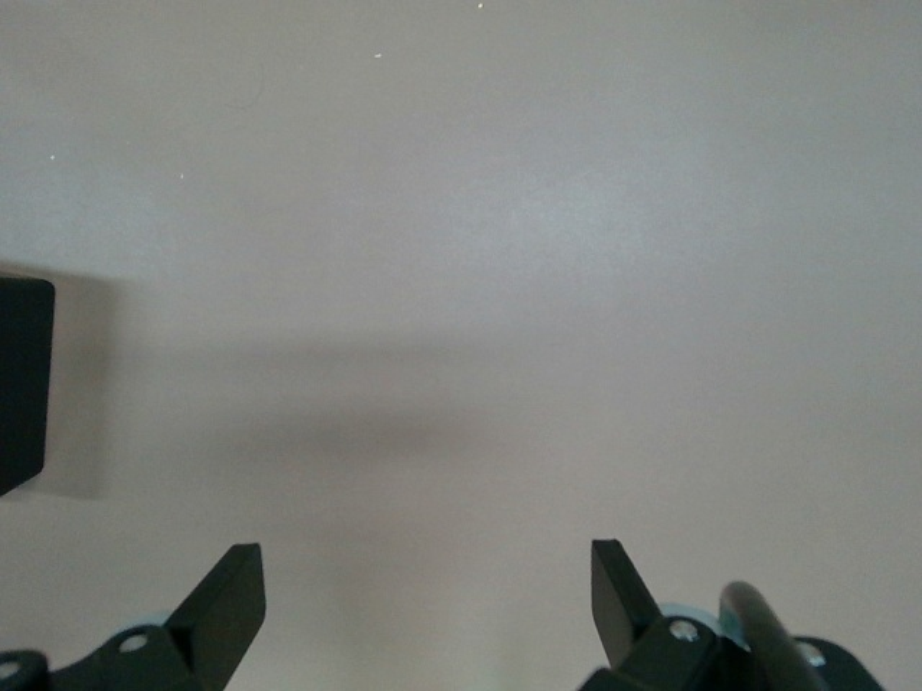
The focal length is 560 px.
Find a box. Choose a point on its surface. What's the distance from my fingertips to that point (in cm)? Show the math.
Where the fingertips would meet: at (427, 550), depth ≈ 16.4 cm
Box: at (22, 382), depth ≈ 57.1 cm
Forward = object depth − fingertip depth = 57.1 − 16.4 = 40.7 cm
Right of the fingertips ≈ -44.7 cm
Down from the fingertips ≈ -2.4 cm
Straight-line distance = √(forward² + right² + down²) = √(40.7² + (-44.7)² + (-2.4)²) = 60.5 cm
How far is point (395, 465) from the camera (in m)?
0.622
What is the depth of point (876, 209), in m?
0.575
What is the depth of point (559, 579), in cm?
63.5
